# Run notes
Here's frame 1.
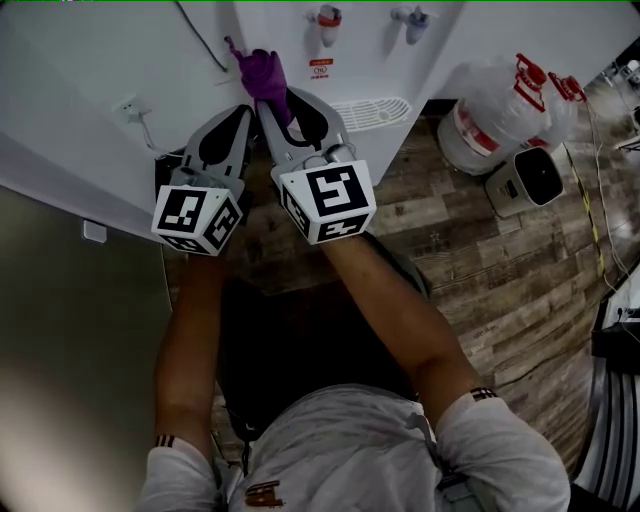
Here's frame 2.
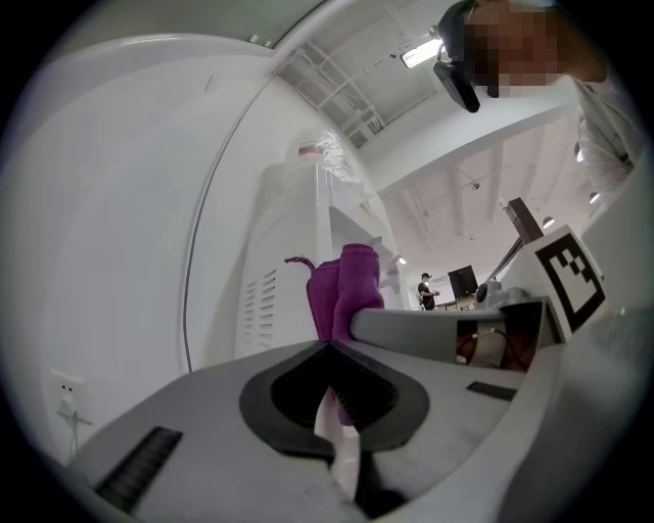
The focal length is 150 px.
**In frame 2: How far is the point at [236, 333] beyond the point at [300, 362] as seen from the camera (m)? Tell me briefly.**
About 0.218 m.

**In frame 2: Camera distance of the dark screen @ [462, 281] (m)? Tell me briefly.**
Estimated at 1.999 m.

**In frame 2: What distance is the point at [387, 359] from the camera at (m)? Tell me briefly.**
0.070 m, roughly.

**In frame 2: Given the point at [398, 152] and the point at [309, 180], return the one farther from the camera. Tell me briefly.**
Probably the point at [398, 152].

